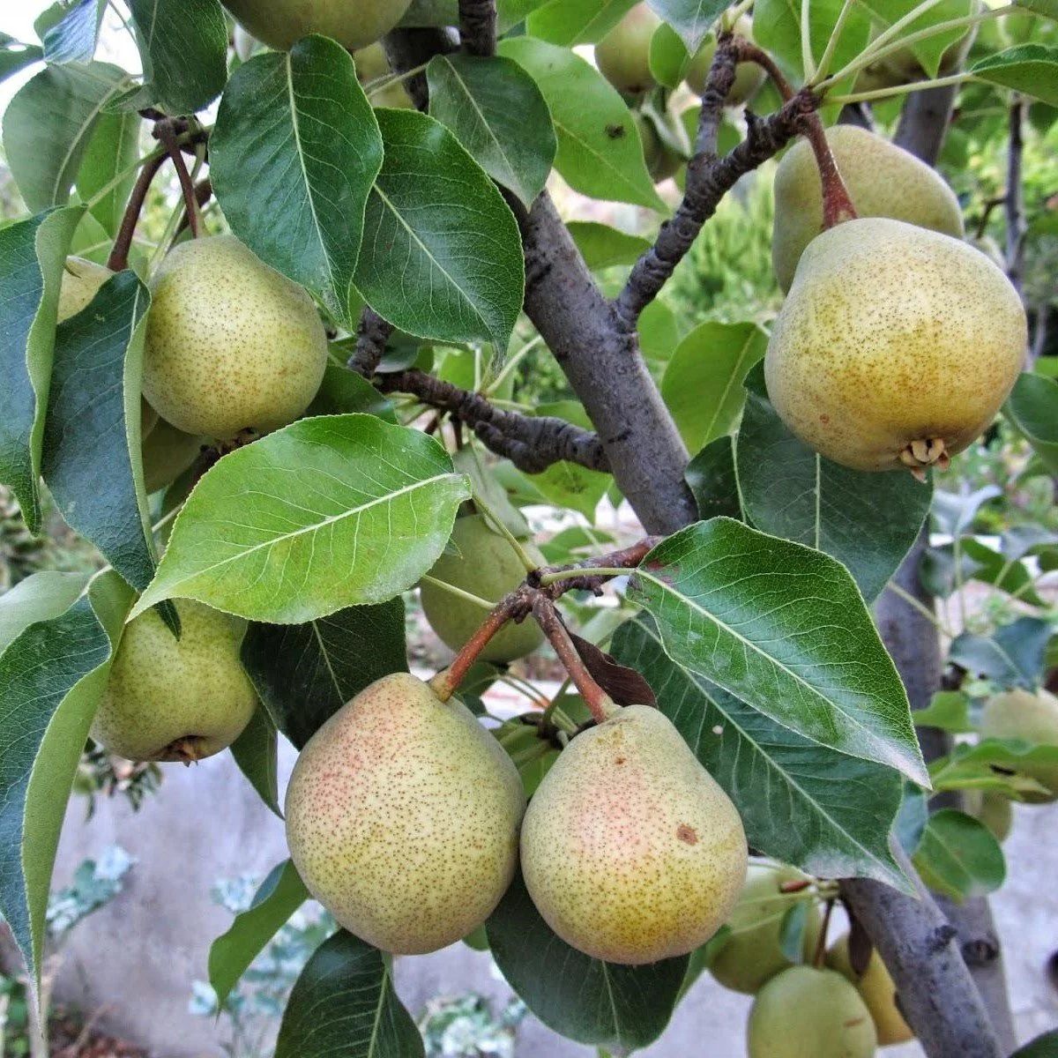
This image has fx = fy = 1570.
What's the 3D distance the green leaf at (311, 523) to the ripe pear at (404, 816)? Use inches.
3.3 in.

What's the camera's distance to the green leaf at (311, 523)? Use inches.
16.3 in.

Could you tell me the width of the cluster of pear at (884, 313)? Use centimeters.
6.9 cm.

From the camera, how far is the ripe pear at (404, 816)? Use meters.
0.422 m.

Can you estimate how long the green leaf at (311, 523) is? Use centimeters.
9.0 cm.

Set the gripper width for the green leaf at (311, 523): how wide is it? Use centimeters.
4.9 cm.

